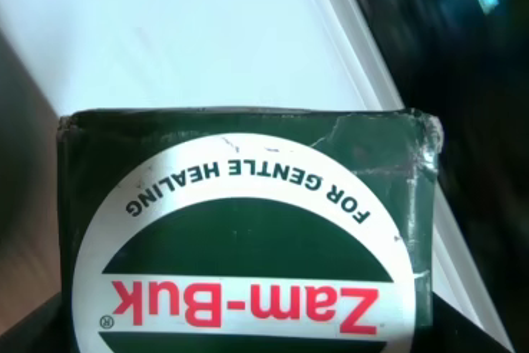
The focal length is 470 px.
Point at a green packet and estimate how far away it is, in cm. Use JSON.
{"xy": [245, 213], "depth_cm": 7.4}
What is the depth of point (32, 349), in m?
0.070
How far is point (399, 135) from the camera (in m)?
0.073
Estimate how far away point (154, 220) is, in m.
0.075
